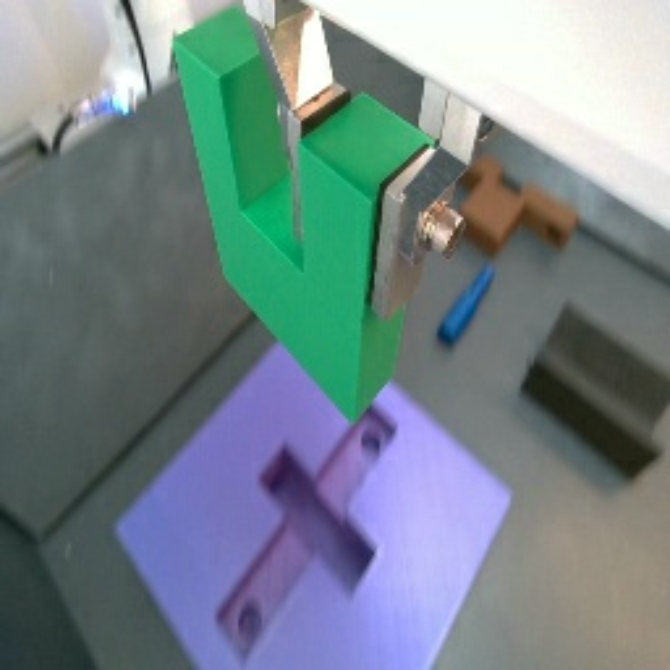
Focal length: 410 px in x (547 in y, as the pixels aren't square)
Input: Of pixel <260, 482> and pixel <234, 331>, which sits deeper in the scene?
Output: Pixel <234, 331>.
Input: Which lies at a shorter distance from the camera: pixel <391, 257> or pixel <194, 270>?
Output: Pixel <391, 257>.
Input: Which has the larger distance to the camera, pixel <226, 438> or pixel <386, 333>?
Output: Pixel <226, 438>.
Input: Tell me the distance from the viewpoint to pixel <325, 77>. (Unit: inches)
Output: 5.5 inches.
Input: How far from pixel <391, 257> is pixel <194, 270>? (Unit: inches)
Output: 14.0 inches.
